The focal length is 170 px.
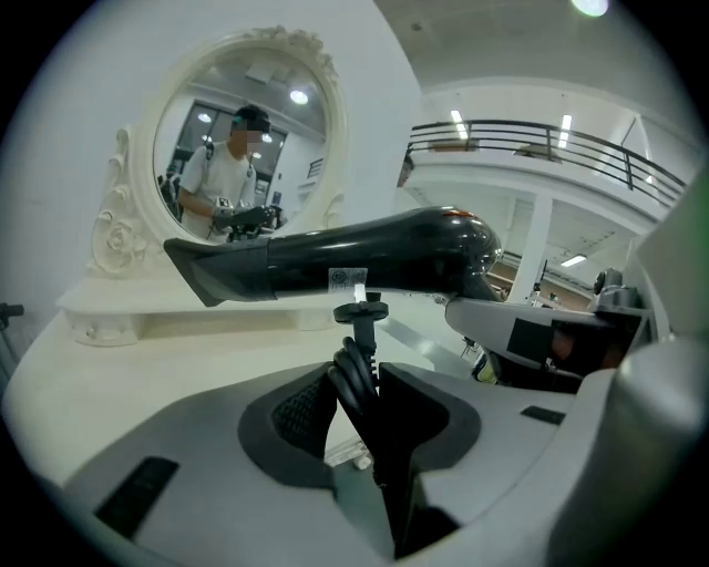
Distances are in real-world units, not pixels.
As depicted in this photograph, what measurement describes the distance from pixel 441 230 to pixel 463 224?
0.023 meters

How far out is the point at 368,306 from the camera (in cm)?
10.9

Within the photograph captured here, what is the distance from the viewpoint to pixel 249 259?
0.353 ft

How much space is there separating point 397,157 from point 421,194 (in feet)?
10.056

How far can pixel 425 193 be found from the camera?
10.056ft

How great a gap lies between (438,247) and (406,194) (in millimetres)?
3588

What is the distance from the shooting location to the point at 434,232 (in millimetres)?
122

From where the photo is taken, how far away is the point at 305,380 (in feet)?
0.261

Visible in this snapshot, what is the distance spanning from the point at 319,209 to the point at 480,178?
2.418m

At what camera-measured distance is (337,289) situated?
11.9 centimetres

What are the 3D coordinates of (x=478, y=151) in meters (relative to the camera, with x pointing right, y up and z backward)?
(1.815, 1.940, -1.820)

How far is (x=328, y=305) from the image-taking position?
0.447m

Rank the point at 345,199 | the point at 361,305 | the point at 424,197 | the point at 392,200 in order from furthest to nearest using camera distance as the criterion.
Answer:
the point at 424,197 → the point at 392,200 → the point at 345,199 → the point at 361,305

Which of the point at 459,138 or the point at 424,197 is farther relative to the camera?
the point at 424,197

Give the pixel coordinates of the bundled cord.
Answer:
(358,372)

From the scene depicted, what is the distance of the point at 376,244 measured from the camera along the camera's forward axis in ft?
0.393

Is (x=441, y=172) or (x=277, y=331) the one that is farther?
(x=441, y=172)

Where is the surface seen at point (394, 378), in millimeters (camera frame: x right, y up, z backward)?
(21, -57, -86)
